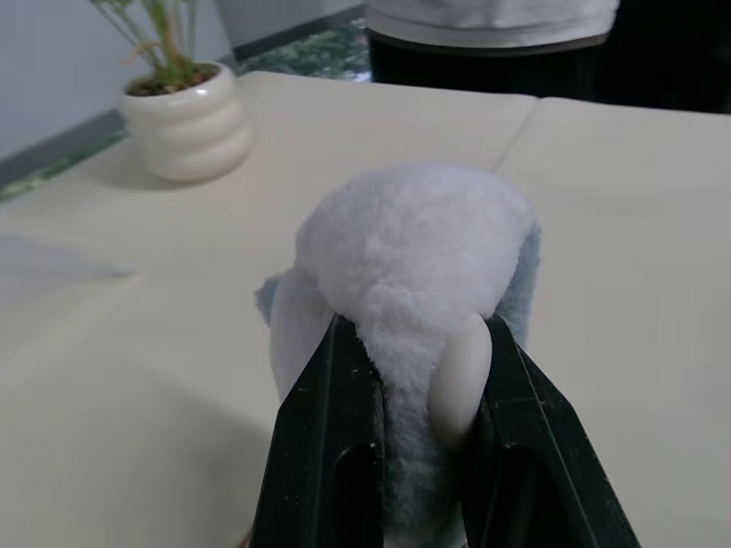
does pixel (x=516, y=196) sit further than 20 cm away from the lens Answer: no
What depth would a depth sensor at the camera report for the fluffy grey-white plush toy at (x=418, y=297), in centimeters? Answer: 6.5 cm
